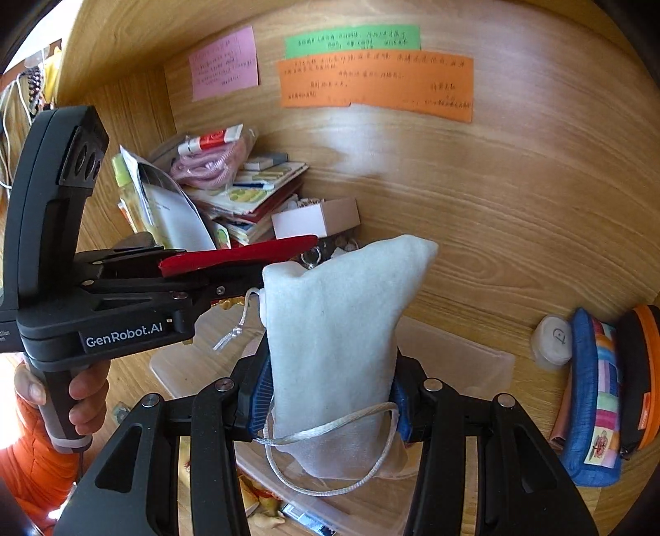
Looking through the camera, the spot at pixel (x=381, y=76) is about 17.9 centimeters away.
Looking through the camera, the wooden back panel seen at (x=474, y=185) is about 20.2 centimeters away.
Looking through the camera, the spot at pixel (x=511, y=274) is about 23.0 centimeters away.
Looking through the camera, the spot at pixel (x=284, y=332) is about 8.2 centimeters away.
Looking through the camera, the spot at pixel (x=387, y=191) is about 25.9 centimeters away.
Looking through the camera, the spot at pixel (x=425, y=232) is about 26.4 centimeters away.
